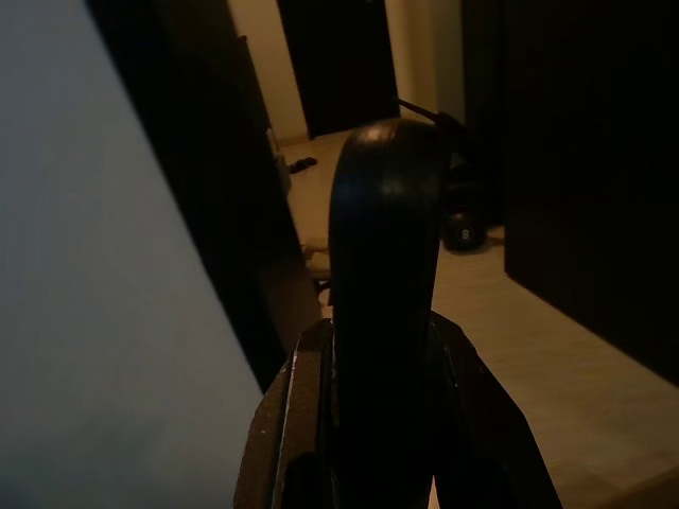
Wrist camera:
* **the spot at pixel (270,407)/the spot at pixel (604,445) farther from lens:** The spot at pixel (604,445)
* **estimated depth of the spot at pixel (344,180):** 2.6 inches
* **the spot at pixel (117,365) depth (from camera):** 15.3 inches
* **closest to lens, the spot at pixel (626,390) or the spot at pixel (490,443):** The spot at pixel (490,443)
